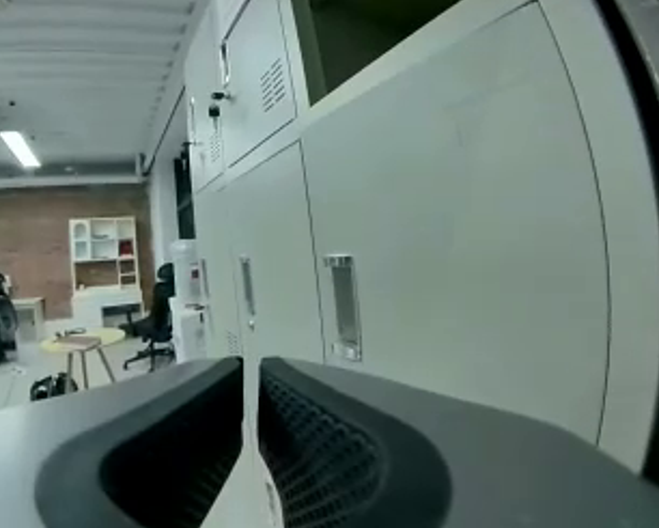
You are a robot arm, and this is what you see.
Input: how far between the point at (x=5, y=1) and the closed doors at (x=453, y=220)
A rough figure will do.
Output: 2.0 metres
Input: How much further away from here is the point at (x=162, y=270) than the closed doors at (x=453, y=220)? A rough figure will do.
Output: 2.9 metres
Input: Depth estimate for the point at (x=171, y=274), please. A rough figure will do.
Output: 3.1 metres
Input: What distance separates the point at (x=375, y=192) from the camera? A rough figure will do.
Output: 0.3 metres
